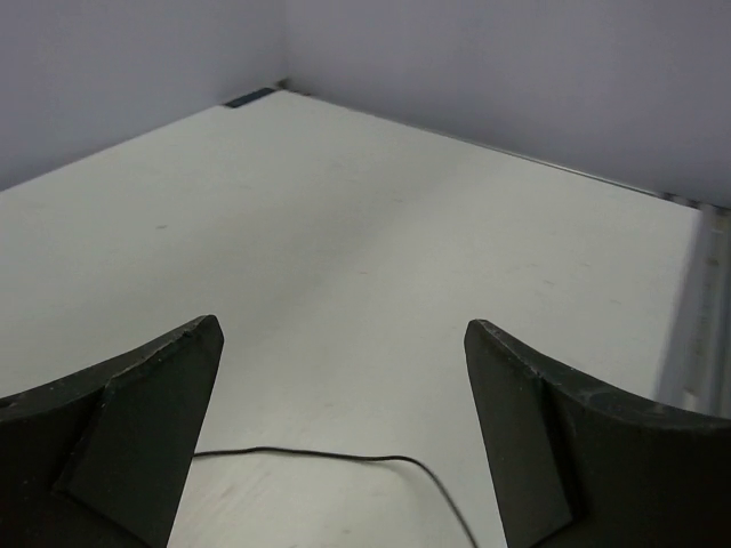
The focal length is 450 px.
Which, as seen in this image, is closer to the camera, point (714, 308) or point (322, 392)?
point (322, 392)

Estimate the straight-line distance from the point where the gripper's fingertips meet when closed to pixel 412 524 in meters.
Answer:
0.18

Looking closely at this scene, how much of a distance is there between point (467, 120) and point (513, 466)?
67.6 cm

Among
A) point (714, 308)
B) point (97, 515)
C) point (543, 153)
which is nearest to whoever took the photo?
point (97, 515)

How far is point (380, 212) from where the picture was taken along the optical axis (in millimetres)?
511

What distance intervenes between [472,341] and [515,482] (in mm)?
47

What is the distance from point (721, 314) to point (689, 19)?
0.34 m

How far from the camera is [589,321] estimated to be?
0.39 m

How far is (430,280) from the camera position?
0.43 metres

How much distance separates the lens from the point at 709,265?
46.9 centimetres

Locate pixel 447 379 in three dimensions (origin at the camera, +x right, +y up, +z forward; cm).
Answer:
(6.9, -7.8, 34.5)

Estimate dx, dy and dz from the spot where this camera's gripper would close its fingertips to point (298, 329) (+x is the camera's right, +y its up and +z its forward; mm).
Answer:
(-44, -26, 232)

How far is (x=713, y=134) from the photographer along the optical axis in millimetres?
537

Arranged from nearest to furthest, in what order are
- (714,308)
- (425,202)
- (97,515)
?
(97,515), (714,308), (425,202)

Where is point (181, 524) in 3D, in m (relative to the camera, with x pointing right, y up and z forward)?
(-0.105, -0.148, 0.266)

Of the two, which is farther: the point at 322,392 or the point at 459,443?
the point at 322,392

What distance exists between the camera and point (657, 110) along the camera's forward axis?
55.5 cm

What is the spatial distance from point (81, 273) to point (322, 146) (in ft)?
1.14

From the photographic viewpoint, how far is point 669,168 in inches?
22.83

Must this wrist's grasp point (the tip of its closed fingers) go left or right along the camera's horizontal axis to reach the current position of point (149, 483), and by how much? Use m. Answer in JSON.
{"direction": "left", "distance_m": 0.043}

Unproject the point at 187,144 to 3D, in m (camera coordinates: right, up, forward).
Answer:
(-0.239, 0.189, 0.630)

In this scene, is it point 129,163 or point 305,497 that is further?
point 129,163

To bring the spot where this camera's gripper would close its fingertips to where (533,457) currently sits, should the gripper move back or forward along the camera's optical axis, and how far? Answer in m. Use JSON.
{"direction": "back", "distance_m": 0.058}

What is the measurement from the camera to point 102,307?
39.6 cm

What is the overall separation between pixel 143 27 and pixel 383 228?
44.6 centimetres

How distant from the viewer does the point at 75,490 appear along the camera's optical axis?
0.250 feet

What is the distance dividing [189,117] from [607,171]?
24.85 inches
